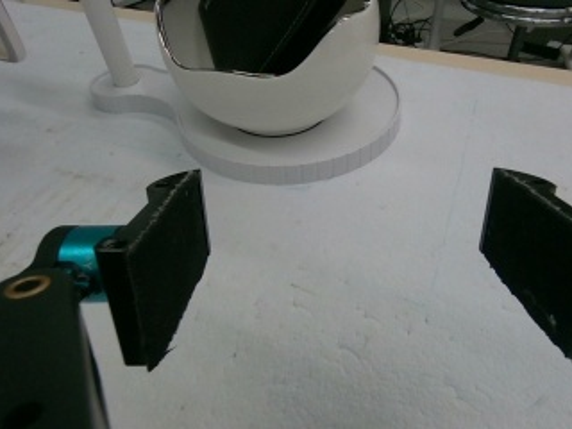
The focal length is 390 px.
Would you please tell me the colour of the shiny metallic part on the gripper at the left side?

The shiny metallic part is teal blue.

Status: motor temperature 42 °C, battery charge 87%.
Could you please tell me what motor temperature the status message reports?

The reported motor temperature is 42 °C.

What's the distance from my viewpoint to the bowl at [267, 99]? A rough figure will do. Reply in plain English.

Close to 21 cm.

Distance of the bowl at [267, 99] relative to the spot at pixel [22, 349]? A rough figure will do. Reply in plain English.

About 18 cm apart.

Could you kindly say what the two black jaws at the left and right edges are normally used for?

Gripping and holding objects

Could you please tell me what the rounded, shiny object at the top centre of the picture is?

A bowl

